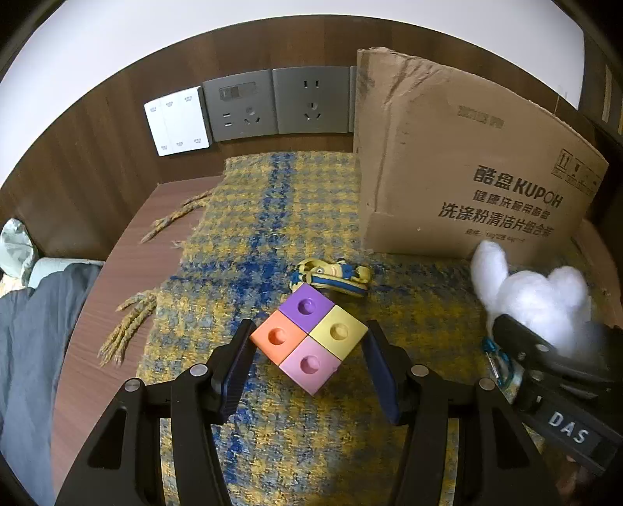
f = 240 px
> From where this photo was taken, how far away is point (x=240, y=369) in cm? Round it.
9 cm
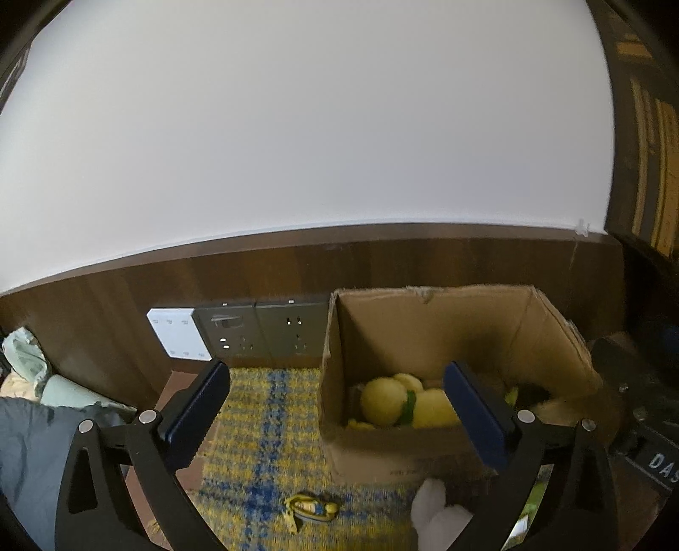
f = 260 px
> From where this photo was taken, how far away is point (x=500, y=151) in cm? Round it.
23 cm
